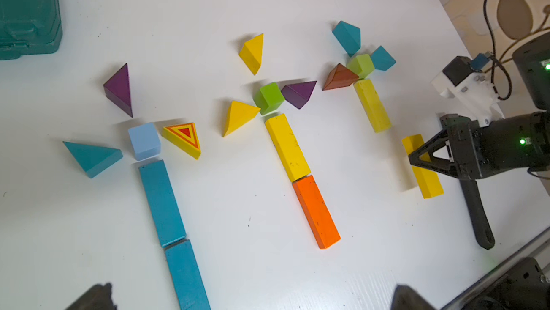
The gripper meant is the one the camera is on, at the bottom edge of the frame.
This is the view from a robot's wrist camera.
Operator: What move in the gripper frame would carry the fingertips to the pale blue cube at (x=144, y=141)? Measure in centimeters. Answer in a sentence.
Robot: The TCP reaches the pale blue cube at (x=144, y=141) after a tool-frame translation of 12.3 centimeters left, 6.0 centimeters down and 22.6 centimeters forward.
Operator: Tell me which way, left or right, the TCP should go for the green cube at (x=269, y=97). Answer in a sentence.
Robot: For alignment with the green cube at (x=269, y=97), the direction of travel is right.
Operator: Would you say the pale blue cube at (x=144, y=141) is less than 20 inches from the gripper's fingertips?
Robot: Yes.
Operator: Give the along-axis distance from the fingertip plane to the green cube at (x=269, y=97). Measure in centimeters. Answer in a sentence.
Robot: Ignoring sideways offset, the green cube at (x=269, y=97) is ahead of the fingertips along the gripper's axis by 31.9 centimeters.
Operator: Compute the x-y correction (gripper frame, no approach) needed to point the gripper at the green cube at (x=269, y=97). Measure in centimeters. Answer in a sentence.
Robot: Aligning the claw with the green cube at (x=269, y=97) in the gripper frame takes 2.4 centimeters right and 4.2 centimeters down.
